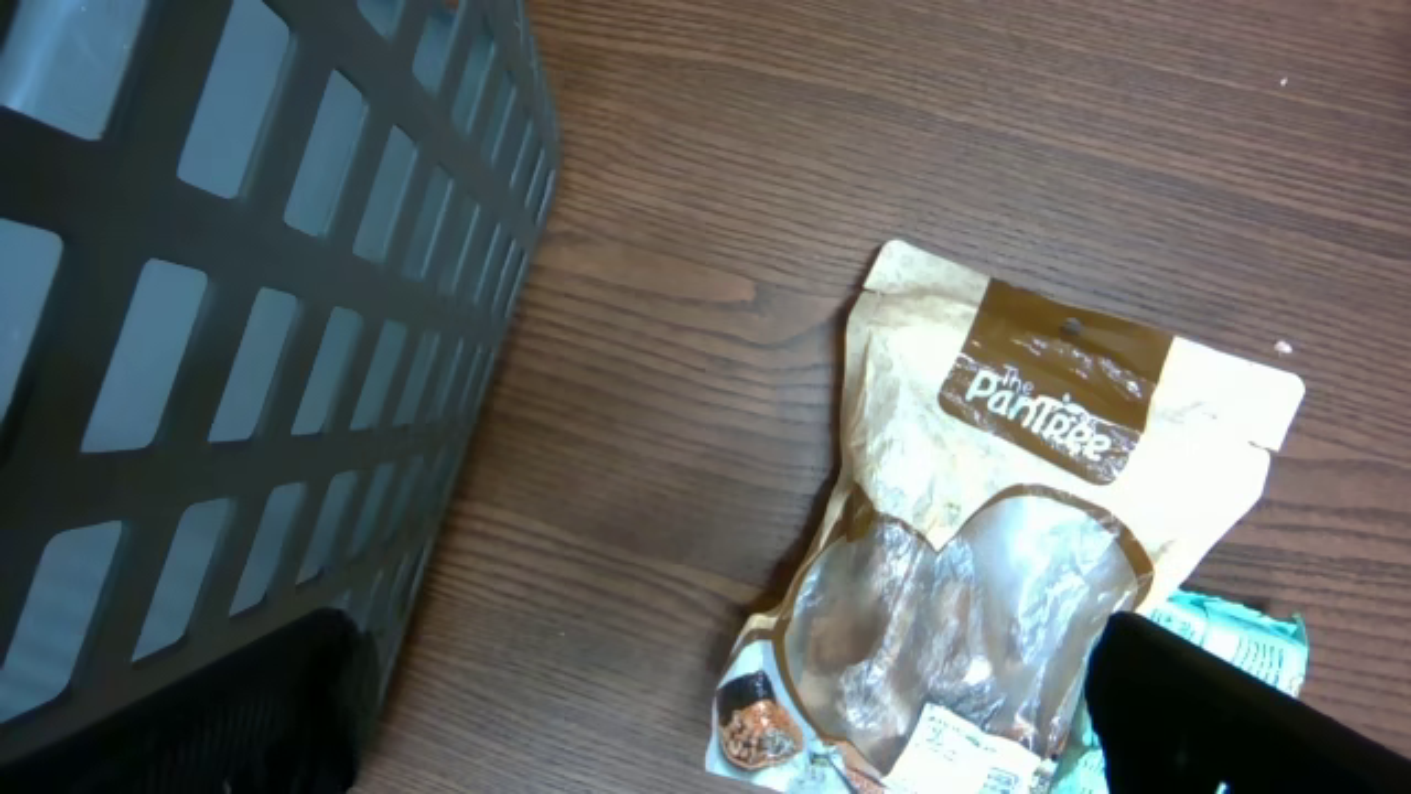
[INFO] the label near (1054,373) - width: 7 centimetres.
